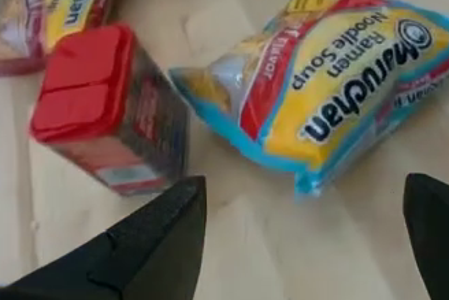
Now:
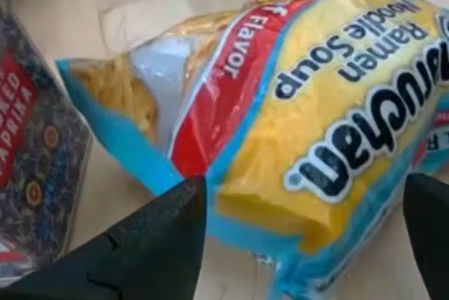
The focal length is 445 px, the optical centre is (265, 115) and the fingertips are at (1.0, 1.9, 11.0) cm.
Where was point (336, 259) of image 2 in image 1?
[323, 173]
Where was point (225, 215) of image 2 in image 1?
[269, 154]
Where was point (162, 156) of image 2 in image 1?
[235, 124]
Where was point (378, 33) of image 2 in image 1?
[353, 43]
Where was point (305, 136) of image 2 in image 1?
[307, 110]
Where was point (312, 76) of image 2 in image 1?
[311, 75]
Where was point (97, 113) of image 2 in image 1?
[197, 101]
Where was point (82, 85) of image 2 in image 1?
[186, 86]
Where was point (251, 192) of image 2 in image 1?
[281, 142]
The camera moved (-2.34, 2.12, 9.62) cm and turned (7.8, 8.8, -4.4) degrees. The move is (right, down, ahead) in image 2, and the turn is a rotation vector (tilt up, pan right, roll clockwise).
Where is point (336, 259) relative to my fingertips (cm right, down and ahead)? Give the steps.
Match in image 1: (323, 173)
Lens distortion: small
Corrected for the turn = (323, 173) rotated by (-7.8, -8.8, 4.4) degrees = (248, 237)
Parallax in x = 248 - 336 = -88 px
Pixels from centre = 248 - 265 = -17 px
Depth = (focal length × move right - pixels from centre × move ahead) / parallax = (445 × (-2.34) - (-17) × 9.62) / (-88) = (-1041.3 - (-163.54)) / (-88) = -877.76 / (-88) = 10.0 cm
Right of the camera = (x - centre x) × depth / focal length = (336 - 265) × 10.0 / 445 = 1.6 cm
Down from the camera = (y - centre y) × depth / focal length = (259 - 115) × 10.0 / 445 = 3.2 cm
From the fingertips = (right, down, depth) - fingertips = (1.6, 3.2, 10.0) - (1.0, 1.9, 11.0) = (0.6, 1.3, -1.0) cm
Between the fingers? yes
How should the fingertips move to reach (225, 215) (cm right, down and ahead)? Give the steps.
Match in image 1: (269, 154)
Lens distortion: small
Corrected for the turn = (269, 154) rotated by (-7.8, -8.8, 4.4) degrees = (194, 215)
Parallax in x = 194 - 225 = -31 px
Pixels from centre = 194 - 265 = -71 px
Depth = (focal length × move right - pixels from centre × move ahead) / parallax = (445 × (-2.34) - (-71) × 9.62) / (-31) = (-1041.3 - (-683.02)) / (-31) = -358.28 / (-31) = 11.6 cm
Right of the camera = (x - centre x) × depth / focal length = (225 - 265) × 11.6 / 445 = -1.0 cm
Down from the camera = (y - centre y) × depth / focal length = (215 - 115) × 11.6 / 445 = 2.6 cm
From the fingertips = (right, down, depth) - fingertips = (-1.0, 2.6, 11.6) - (1.0, 1.9, 11.0) = (-2.0, 0.7, 0.6) cm
Between the fingers? maybe
